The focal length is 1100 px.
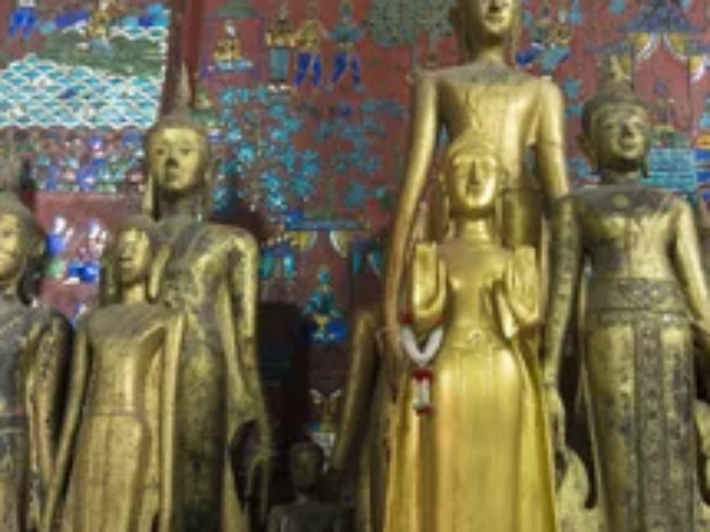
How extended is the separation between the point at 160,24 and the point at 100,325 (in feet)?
6.33

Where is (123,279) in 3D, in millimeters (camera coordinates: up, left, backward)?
(-55, 912, -4438)

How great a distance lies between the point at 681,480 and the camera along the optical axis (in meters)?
3.50

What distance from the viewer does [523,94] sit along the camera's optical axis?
174 inches

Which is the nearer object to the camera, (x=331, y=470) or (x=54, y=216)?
(x=331, y=470)

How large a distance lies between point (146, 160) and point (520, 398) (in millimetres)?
2417

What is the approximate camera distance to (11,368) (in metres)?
4.46

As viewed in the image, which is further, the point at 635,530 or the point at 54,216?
the point at 54,216

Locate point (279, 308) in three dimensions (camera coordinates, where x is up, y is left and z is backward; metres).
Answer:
(-0.21, 0.37, -5.49)

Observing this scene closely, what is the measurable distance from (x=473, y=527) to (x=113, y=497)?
1.51m

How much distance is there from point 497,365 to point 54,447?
2.05 meters

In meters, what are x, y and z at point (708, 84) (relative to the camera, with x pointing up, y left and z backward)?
(0.94, -1.84, -5.66)

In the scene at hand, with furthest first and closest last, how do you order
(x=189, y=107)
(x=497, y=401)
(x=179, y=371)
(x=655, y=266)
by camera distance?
(x=189, y=107) > (x=179, y=371) > (x=655, y=266) > (x=497, y=401)

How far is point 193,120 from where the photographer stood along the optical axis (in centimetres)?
500

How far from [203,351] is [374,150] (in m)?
1.69

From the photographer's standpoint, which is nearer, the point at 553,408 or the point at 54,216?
the point at 553,408

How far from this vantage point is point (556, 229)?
3.97 m

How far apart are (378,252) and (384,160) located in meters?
0.52

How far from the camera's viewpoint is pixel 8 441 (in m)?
4.34

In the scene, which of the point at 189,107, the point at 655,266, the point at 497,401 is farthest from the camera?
the point at 189,107

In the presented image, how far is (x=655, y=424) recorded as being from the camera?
3543mm

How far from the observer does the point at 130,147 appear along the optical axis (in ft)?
17.5

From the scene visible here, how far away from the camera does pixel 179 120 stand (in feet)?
16.2
